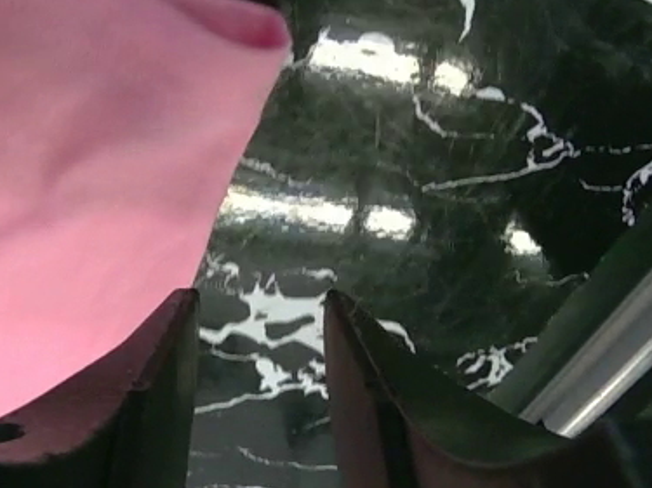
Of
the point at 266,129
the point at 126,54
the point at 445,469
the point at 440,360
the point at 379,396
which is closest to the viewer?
the point at 445,469

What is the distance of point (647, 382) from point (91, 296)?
0.207 metres

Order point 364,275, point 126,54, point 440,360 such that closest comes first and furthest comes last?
point 126,54
point 364,275
point 440,360

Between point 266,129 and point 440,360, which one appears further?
point 440,360

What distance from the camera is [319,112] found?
16.6cm

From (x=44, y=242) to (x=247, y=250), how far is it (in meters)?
0.056

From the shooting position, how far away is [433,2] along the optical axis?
0.489ft

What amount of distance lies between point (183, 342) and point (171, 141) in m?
0.058

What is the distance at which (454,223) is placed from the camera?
0.199 m

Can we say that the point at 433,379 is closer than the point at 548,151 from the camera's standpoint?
Yes

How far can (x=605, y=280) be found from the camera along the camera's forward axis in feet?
0.753

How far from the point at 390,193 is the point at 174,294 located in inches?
2.78

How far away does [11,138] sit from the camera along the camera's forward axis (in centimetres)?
15.2

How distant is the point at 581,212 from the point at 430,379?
0.123 metres

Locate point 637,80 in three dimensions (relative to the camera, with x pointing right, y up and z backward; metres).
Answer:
(0.076, 0.040, -0.172)

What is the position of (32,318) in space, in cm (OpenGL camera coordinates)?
(-8.6, -2.2, -19.4)

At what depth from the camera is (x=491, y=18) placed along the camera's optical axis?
15.4cm

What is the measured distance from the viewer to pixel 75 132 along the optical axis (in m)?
0.154

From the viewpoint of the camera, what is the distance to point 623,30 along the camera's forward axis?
161 millimetres

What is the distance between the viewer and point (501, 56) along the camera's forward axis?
0.161 meters

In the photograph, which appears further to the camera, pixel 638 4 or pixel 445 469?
pixel 638 4

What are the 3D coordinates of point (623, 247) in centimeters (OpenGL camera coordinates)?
(9.1, -0.1, -21.7)

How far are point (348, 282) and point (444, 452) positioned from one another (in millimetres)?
147
